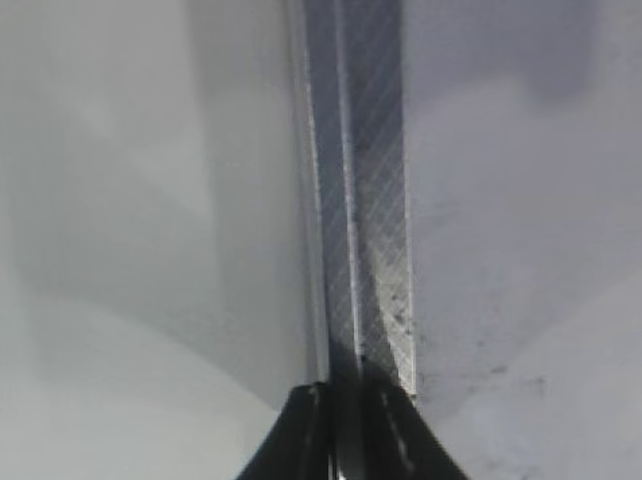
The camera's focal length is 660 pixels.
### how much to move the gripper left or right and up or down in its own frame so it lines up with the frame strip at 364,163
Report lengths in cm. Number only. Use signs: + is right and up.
+0.2, +4.9

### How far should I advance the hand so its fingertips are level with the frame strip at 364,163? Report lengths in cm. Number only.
0.5

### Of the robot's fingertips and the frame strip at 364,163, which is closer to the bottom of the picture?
the robot's fingertips

